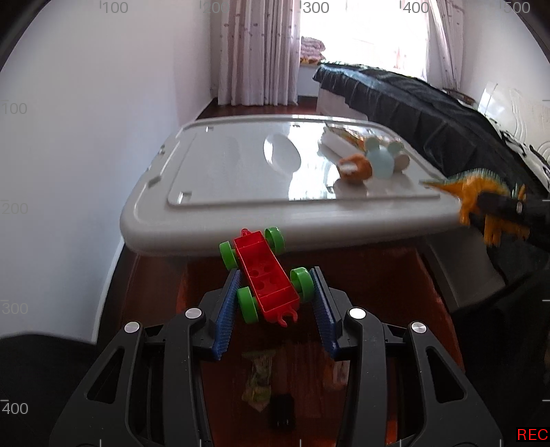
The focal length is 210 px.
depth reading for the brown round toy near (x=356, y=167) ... 30.8 cm
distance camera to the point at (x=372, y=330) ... 6.4 cm
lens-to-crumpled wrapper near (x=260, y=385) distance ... 34.7 cm
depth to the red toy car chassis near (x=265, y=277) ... 11.2 cm
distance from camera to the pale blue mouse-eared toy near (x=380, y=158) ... 33.5 cm
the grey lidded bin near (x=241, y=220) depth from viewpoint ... 25.9 cm
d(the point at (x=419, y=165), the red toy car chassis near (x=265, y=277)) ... 50.4 cm
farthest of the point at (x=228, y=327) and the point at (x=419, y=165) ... The point at (x=419, y=165)
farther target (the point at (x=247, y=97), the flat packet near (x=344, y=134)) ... The point at (x=247, y=97)
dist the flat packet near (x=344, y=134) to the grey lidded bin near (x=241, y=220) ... 30.3 cm
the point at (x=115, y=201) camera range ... 51.1 cm
